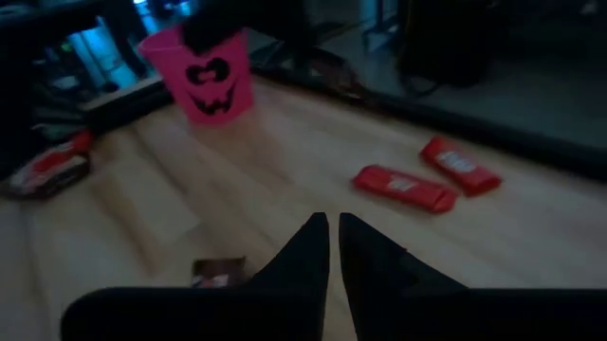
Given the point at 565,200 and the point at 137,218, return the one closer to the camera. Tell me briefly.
That would be the point at 565,200.
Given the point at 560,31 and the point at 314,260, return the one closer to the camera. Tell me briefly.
That would be the point at 314,260.
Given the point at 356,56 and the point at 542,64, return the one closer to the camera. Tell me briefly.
That would be the point at 542,64.
